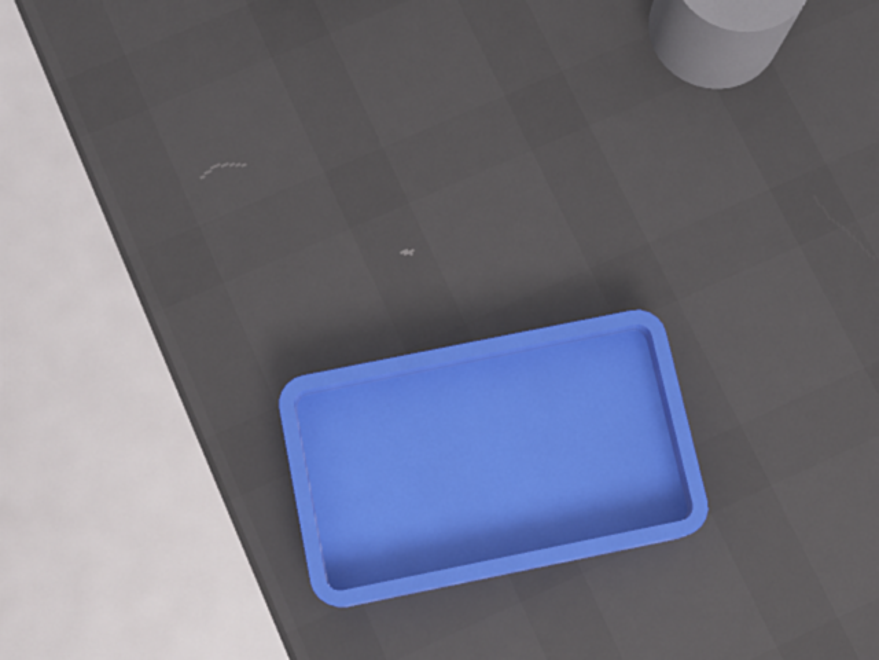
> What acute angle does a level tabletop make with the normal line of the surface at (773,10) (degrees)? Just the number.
90
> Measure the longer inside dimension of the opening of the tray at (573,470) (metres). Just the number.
0.089
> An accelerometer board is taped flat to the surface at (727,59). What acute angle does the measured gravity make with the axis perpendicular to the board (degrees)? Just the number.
90
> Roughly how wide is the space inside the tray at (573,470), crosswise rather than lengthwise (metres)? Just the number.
0.049
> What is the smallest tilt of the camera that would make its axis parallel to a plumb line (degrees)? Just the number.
13
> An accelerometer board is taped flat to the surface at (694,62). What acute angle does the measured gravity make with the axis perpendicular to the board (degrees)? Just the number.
90
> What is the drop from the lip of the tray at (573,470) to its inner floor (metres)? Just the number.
0.008
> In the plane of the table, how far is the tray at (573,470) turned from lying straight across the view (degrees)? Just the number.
11
